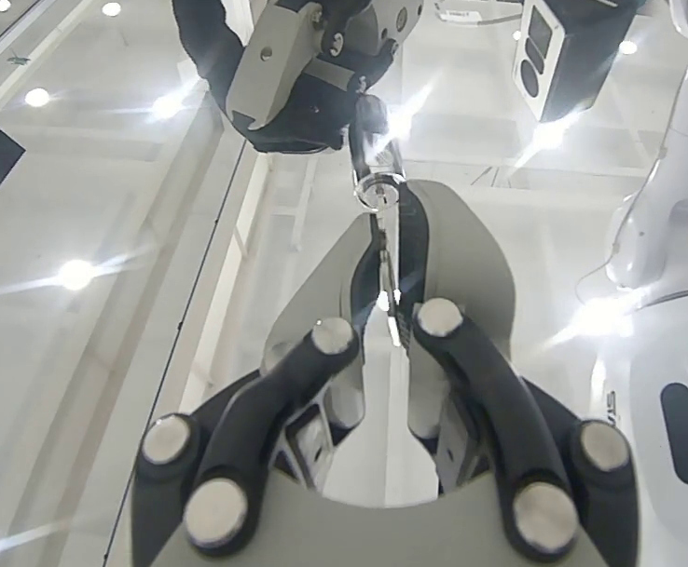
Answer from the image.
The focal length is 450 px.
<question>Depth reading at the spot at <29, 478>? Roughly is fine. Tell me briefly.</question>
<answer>Estimated at 12 ft.</answer>
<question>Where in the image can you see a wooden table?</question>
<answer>The camera can't see the wooden table from here.</answer>
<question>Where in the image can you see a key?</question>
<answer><389, 263></answer>
